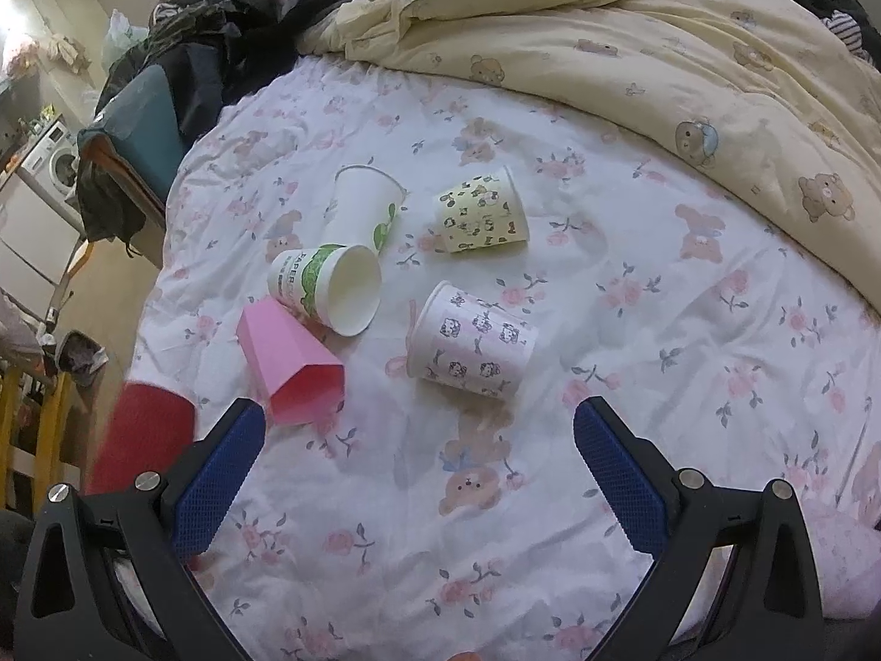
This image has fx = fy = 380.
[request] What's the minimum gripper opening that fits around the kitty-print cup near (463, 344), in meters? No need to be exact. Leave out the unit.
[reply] 0.07
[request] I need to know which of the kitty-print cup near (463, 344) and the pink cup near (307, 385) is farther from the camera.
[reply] pink cup
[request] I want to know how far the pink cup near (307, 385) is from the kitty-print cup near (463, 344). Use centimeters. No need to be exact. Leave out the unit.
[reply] 13
